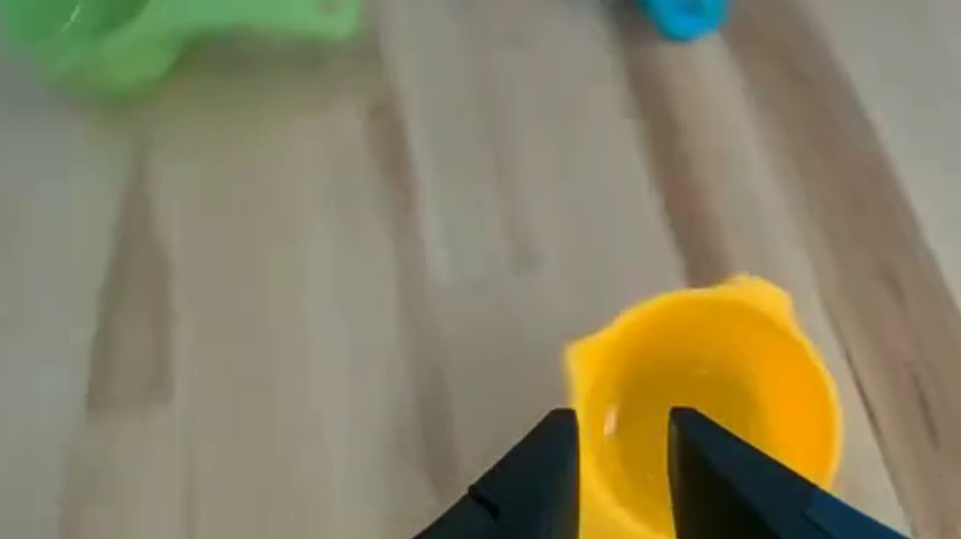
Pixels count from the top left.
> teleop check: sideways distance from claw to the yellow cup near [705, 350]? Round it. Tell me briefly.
Approximately 0.03 m to the right.
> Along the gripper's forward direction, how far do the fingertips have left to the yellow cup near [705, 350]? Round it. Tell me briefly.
0.08 m along the approach axis.
